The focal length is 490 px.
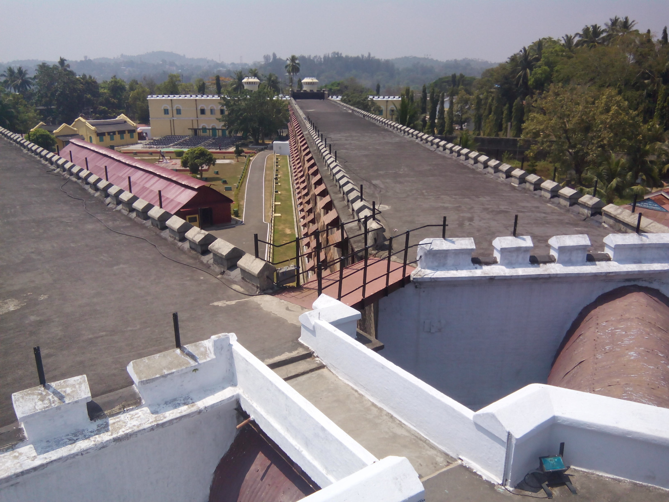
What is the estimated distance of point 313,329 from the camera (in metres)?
6.68

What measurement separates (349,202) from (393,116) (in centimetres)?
5709

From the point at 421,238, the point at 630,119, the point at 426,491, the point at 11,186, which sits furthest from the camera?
the point at 630,119

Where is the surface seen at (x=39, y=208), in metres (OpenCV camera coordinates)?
(-8.63, -1.25, 14.20)

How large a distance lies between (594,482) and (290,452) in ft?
9.38

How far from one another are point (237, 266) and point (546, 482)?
6766 mm

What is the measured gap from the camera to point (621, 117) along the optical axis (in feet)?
79.1

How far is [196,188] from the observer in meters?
27.7

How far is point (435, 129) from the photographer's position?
5884 cm

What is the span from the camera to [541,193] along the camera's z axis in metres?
14.3

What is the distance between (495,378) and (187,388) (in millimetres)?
6289

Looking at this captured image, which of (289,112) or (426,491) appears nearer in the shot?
(426,491)

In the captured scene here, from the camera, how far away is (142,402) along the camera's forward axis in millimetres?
5590

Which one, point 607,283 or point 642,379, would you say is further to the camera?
point 607,283

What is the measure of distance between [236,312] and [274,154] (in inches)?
2371

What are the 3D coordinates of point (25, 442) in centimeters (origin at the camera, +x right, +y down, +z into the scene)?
(-308, 191, 484)

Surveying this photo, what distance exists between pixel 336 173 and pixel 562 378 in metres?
10.2

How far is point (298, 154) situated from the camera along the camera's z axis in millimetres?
34219

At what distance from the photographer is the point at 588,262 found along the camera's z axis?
352 inches

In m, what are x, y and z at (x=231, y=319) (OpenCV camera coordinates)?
(-1.63, 1.08, 7.71)

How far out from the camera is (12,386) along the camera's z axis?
6016mm

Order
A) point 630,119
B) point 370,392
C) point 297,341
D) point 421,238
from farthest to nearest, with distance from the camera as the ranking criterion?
point 630,119 → point 421,238 → point 297,341 → point 370,392
